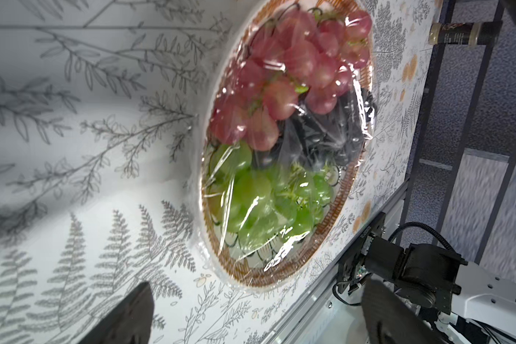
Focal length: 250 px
Q: In the approach direction, what's the distance between the fingertips and the plastic wrap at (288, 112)?
1: 6.5 cm 2: 3.9 cm 3: 2.3 cm
A: 1
Q: Check the wrist cam and decide if the hand goes up or down to aim at the plastic wrap.
1: up 2: down
A: 1
Q: Should the TCP slide left or right to align with the plastic wrap?
1: left 2: right
A: 2
